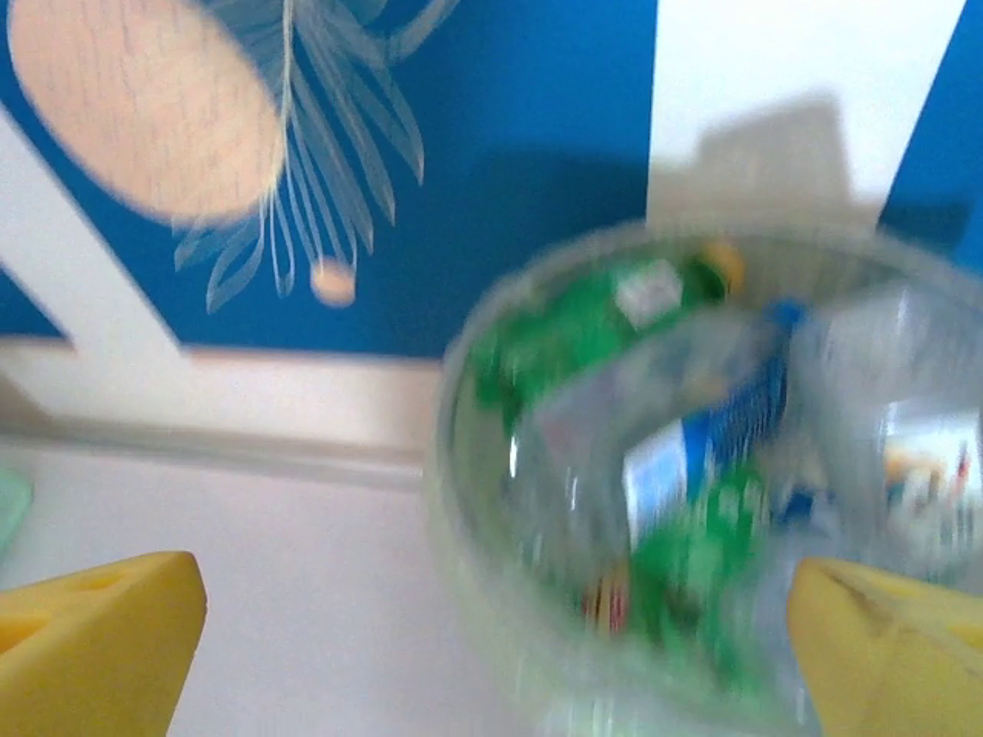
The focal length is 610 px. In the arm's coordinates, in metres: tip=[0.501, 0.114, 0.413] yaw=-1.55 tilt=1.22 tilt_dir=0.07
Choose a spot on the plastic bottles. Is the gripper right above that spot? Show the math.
Plastic bottles: pixel (676, 446)
Spot straight below the gripper: below the picture
Gap right in the picture ≈ 0.054 m
Gap up in the picture ≈ 0.089 m
Picture right, in the arm's axes = (cos(yaw), sin(yaw)) = (cos(-1.55), sin(-1.55)) = (0.021, -1.000)
Picture up, in the arm's axes = (-sin(yaw), cos(yaw)) = (1.000, 0.021)
Move = gap right × picture right + gap up × picture up = 0.054 × (0.021, -1.000) + 0.089 × (1.000, 0.021) = (0.090, -0.052) m
Target = tip + move = (0.501, 0.114) + (0.090, -0.052) = (0.591, 0.062) m
Distance to move = √(0.090² + (-0.052)²) = 0.104 m
Lined up (within 0.02 m)? 0.104 ≥ 0.02, so no
